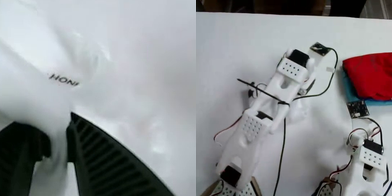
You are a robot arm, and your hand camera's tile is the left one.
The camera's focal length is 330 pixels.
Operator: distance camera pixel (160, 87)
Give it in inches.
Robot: Maybe 6.6 in.
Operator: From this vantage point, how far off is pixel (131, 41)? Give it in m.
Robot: Depth: 0.156 m.
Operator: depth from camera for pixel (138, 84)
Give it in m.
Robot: Close to 0.169 m.
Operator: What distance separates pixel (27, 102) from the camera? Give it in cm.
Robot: Around 14.4 cm.
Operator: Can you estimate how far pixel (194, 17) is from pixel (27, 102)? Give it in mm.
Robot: Looks like 86 mm.
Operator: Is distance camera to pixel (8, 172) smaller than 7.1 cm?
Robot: no
